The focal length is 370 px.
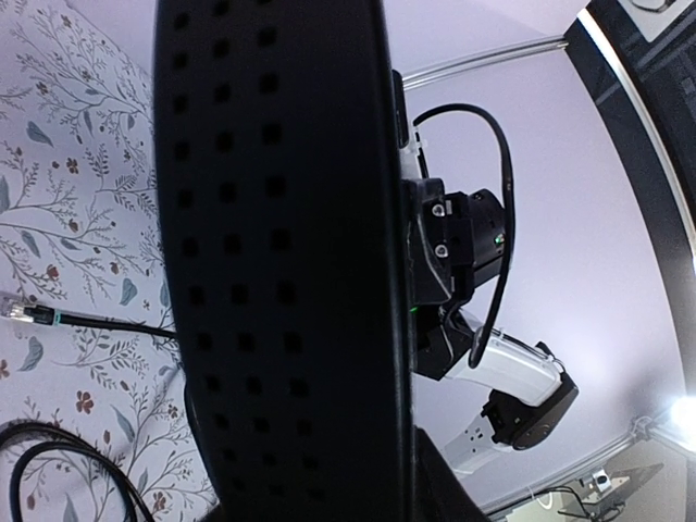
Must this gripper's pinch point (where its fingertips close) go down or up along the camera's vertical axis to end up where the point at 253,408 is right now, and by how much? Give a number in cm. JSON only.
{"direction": "up", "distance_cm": 3.5}

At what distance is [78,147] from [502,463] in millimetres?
968

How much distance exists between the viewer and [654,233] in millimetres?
1802

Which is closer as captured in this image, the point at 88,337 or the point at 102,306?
the point at 88,337

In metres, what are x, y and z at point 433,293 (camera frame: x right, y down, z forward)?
(0.043, 0.018, 0.177)

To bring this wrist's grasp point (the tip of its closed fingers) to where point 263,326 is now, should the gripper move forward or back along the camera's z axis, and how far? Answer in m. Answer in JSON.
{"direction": "back", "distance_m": 0.058}

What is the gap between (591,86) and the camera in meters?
2.031

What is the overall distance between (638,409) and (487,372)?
2.512 feet

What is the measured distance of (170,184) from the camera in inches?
1.37

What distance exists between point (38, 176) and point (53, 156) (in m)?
0.033

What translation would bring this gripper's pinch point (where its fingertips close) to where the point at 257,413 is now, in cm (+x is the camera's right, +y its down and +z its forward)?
(-1.0, -3.4, -5.6)

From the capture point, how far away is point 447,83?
32.05 inches

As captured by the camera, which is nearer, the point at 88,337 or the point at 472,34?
the point at 88,337

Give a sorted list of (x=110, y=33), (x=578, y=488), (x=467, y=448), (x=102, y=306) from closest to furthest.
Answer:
(x=102, y=306), (x=110, y=33), (x=467, y=448), (x=578, y=488)

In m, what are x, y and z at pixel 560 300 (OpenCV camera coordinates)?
(0.498, 0.103, 0.754)

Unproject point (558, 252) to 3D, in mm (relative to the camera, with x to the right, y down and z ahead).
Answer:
(495, -7, 763)

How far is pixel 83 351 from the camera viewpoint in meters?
0.213

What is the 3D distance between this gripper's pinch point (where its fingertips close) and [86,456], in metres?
0.199

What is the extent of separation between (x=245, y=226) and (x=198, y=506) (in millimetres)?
331

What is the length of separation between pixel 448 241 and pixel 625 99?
2.522m

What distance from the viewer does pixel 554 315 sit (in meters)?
0.752

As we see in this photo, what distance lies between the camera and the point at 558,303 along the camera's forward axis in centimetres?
75.4

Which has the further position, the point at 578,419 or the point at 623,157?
the point at 623,157

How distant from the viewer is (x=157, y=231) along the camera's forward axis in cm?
38.4

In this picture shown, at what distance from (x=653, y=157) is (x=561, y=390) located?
217.6 cm

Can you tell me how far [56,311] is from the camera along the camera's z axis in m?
0.197

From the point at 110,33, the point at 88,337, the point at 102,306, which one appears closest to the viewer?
the point at 88,337
